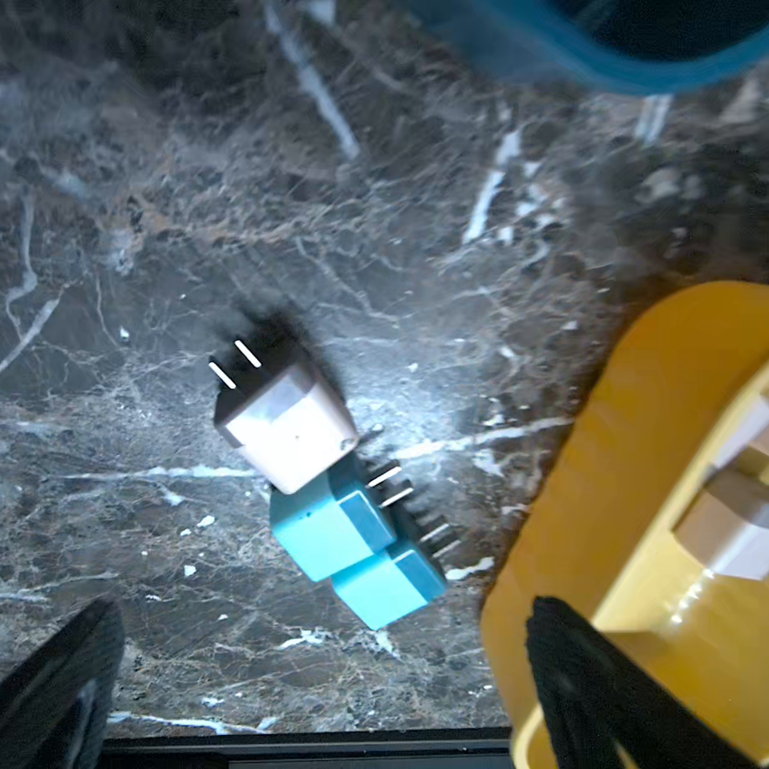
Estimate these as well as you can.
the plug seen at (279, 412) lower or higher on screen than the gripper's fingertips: higher
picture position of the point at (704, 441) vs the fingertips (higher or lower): higher
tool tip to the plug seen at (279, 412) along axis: 7 cm
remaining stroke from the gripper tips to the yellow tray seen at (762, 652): 8 cm
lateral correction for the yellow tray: right
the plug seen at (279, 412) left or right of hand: left
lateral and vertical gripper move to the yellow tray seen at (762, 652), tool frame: right: 23 cm and down: 14 cm
